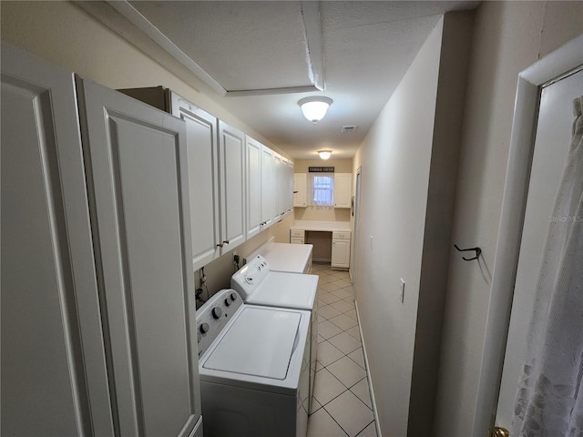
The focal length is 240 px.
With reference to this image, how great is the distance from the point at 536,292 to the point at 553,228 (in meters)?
0.15

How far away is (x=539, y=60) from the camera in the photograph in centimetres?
58

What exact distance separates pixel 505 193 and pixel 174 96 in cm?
121

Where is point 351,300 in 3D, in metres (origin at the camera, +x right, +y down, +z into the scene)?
(0.96, 1.33, 3.79)

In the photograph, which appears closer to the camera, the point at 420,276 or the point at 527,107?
the point at 527,107

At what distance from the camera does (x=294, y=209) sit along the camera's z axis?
5766 mm

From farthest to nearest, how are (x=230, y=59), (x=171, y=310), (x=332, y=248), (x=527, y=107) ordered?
(x=332, y=248) → (x=230, y=59) → (x=171, y=310) → (x=527, y=107)

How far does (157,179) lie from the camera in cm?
74

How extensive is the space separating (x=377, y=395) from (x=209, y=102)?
8.71 ft

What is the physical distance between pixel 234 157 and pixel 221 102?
68cm

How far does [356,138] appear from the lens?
333 centimetres

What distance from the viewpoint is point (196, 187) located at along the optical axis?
1.17 metres

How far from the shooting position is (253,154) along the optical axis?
1.97 m

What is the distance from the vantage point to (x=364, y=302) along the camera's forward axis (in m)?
2.72

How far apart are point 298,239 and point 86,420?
4609 mm

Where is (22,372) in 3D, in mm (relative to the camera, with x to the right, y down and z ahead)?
(-467, 268, 409)

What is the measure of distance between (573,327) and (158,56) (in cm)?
186

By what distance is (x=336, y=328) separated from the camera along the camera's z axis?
3021 mm

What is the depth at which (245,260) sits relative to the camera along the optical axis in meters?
2.61

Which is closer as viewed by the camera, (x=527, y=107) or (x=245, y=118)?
(x=527, y=107)

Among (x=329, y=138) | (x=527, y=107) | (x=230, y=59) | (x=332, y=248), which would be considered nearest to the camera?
(x=527, y=107)

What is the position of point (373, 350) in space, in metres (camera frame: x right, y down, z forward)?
(0.72, 1.17, 2.07)

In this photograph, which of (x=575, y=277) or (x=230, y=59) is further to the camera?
(x=230, y=59)
